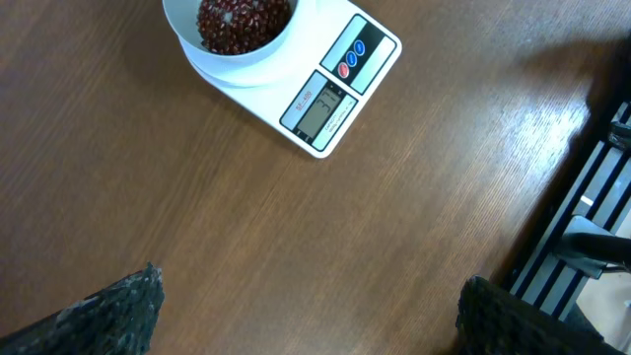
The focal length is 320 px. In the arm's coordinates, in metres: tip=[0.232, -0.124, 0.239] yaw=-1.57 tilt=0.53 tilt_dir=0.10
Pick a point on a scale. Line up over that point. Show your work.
Scale: pixel (306, 82)
Spot straight below the gripper: (328, 225)
Offset right in the image ≈ -0.023 m
Offset up in the image ≈ 0.148 m
Image right, in the arm's axes = (cos(yaw), sin(yaw)) = (cos(-1.57), sin(-1.57)) = (0.001, -1.000)
Image up, in the arm's axes = (-sin(yaw), cos(yaw)) = (1.000, 0.001)
Move = offset right * image right + offset up * image up = -0.023 * (0.001, -1.000) + 0.148 * (1.000, 0.001) = (0.148, 0.023) m
Target = tip + move = (0.232, -0.124) + (0.148, 0.023) = (0.380, -0.101) m
Distance to move = sqrt(0.148^2 + 0.023^2) = 0.150 m
Lined up to begin with (within 0.02 m)? 0.150 >= 0.02, so no
